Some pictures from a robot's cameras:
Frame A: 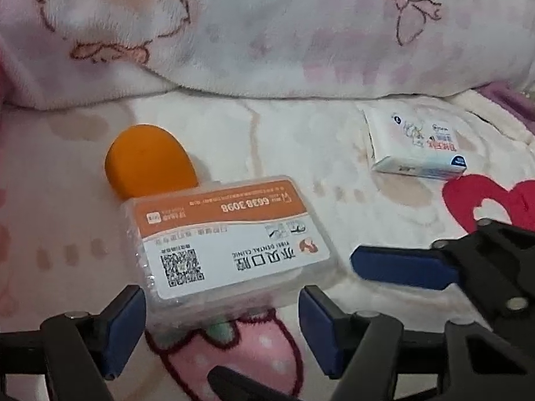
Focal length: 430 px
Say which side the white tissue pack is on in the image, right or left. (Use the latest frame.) right
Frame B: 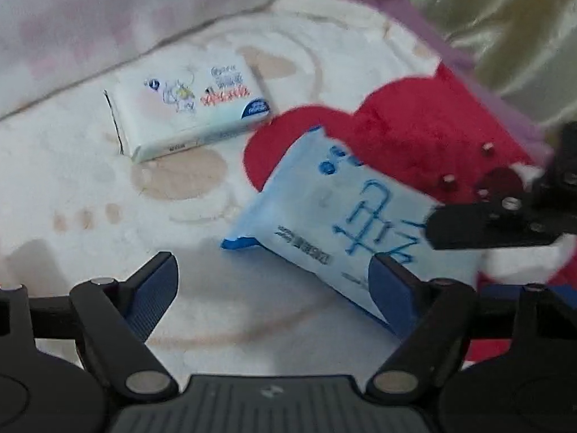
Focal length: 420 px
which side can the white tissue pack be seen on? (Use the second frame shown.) left
